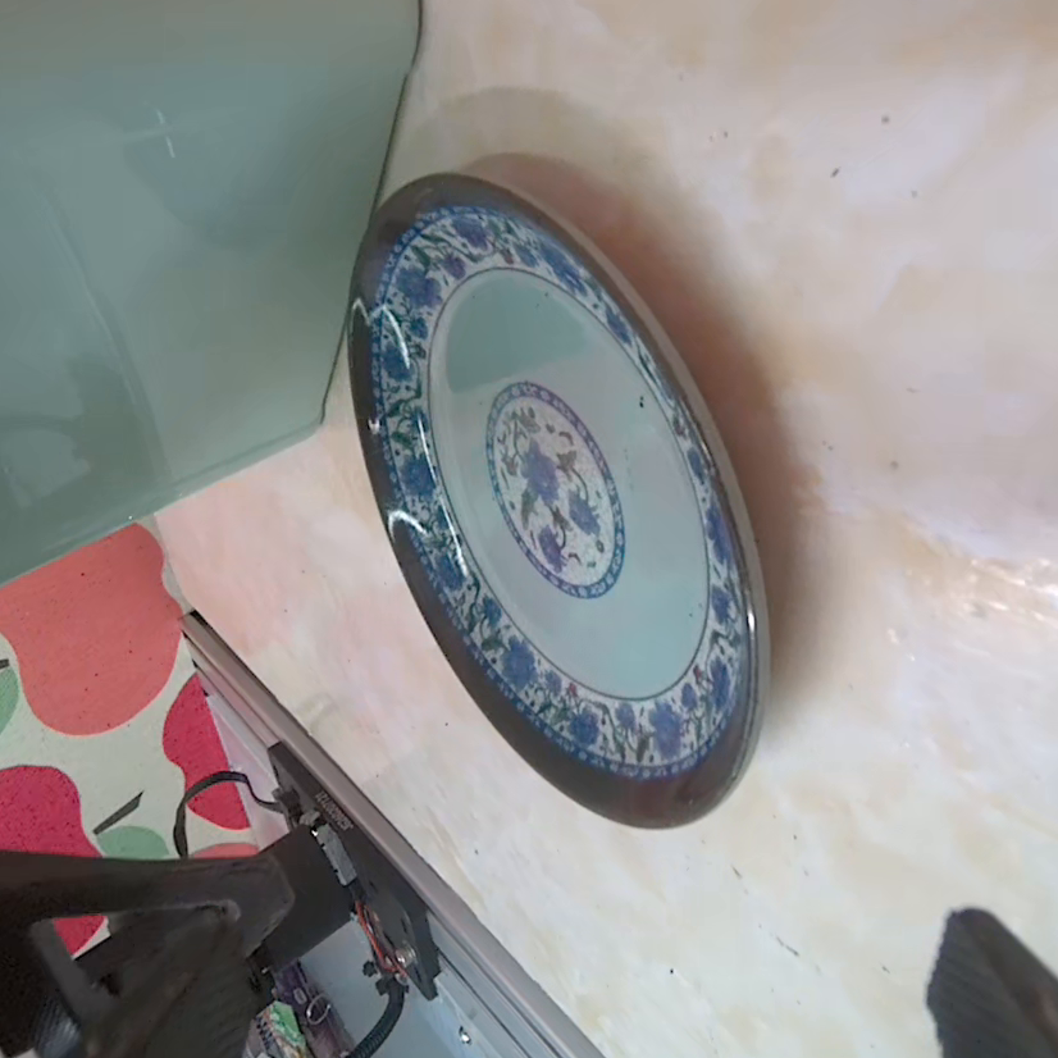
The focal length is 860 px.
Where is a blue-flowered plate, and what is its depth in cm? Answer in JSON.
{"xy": [552, 482], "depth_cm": 21.4}
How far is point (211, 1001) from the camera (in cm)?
8.7
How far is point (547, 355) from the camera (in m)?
0.197
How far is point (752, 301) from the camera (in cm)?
15.1
